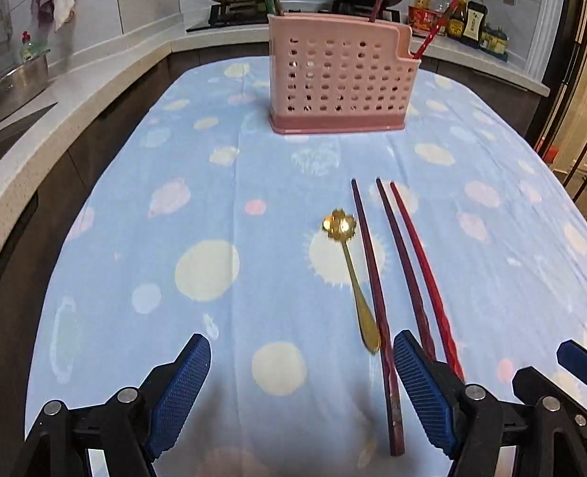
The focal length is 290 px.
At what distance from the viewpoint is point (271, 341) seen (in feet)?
0.583

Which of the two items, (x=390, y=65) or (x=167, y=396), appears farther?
(x=390, y=65)

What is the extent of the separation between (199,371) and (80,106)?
0.452 m

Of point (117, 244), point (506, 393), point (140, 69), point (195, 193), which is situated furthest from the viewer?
point (140, 69)

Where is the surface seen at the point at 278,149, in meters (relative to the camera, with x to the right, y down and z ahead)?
(-0.017, -0.099, 0.315)

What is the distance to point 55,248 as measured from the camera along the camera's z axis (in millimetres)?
313

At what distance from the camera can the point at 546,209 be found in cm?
28.0

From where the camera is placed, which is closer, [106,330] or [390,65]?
[106,330]

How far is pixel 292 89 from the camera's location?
301 mm

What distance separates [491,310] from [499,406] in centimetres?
16.7

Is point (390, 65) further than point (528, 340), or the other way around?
point (390, 65)

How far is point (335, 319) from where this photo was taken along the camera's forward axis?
0.189m

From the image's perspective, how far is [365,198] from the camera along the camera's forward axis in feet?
0.879

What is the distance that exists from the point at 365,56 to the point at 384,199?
0.554ft

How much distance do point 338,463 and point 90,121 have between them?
53.8 cm

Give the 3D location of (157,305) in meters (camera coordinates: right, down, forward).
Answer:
(-0.099, 0.047, 0.190)

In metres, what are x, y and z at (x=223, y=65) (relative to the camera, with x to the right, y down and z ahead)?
(-0.145, -0.356, 0.509)

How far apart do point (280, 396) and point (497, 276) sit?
8.21 inches

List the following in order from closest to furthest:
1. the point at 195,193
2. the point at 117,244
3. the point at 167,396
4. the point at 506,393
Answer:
the point at 167,396, the point at 506,393, the point at 117,244, the point at 195,193

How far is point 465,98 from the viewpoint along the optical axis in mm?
508

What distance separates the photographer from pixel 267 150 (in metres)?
0.314

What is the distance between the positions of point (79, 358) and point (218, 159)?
0.237m

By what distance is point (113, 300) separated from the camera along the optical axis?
0.626 feet
